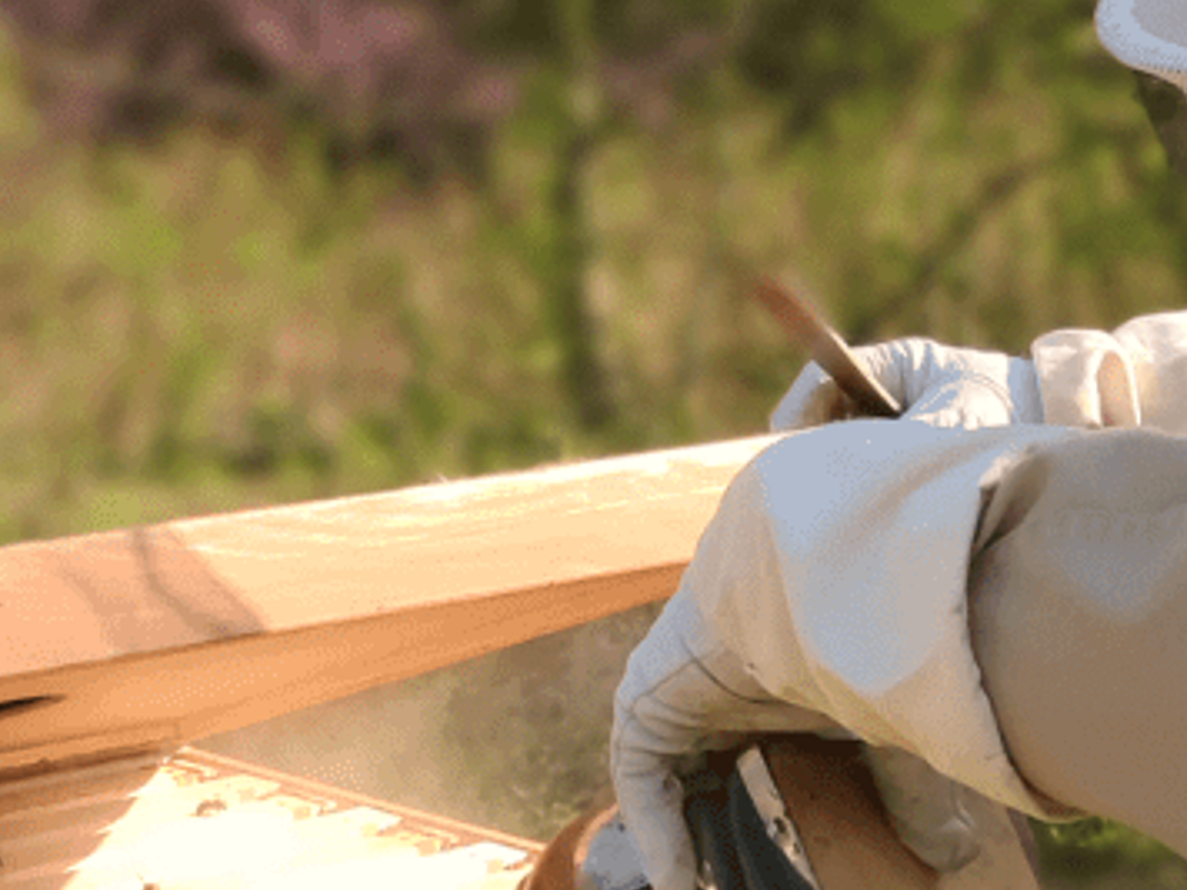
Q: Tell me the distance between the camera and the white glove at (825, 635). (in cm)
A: 110.6 cm.
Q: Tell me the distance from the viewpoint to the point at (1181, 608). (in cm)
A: 103.9 cm.
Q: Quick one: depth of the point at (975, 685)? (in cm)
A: 107.9 cm.
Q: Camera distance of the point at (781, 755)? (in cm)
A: 120.8 cm.
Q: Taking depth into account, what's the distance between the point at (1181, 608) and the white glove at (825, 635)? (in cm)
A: 12.3 cm.
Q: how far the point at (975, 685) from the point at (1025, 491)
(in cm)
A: 6.1 cm.
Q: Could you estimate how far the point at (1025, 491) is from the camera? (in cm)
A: 109.7 cm.
